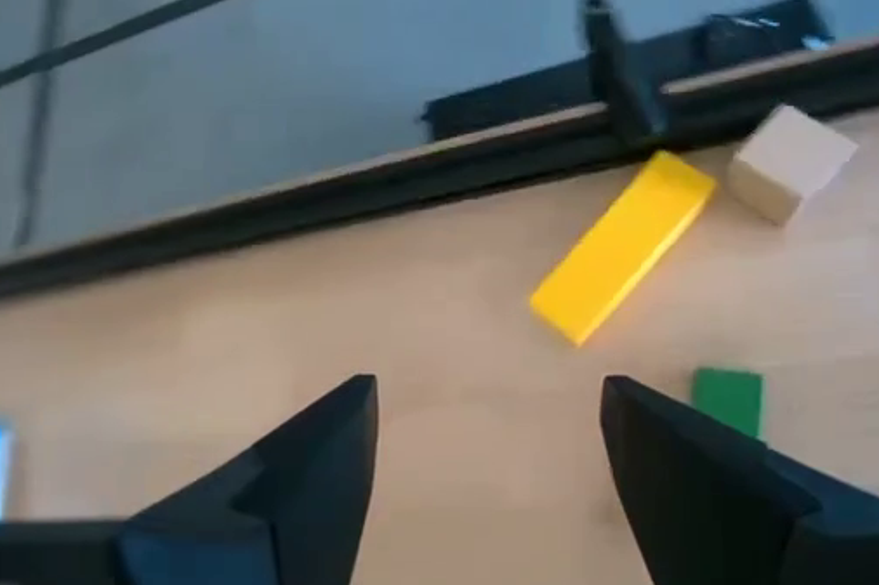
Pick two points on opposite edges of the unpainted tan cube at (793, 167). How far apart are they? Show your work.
True size ≈ 3.3 cm
Edge pixels: (752, 132), (819, 190)
Apparent size = √((819 - 752)² + (190 - 132)²) = 89 px
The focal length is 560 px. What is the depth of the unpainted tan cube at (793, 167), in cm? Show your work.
Distance from the camera = focal length × true size / apparent size = 560 × 3.3 / 89 = 20.8 cm
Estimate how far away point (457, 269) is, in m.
0.277
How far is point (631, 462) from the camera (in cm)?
9.2
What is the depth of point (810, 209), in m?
0.226
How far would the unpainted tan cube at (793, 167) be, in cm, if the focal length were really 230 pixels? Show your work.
Distance from the camera = focal length × true size / apparent size = 230 × 3.3 / 89 = 8.5 cm
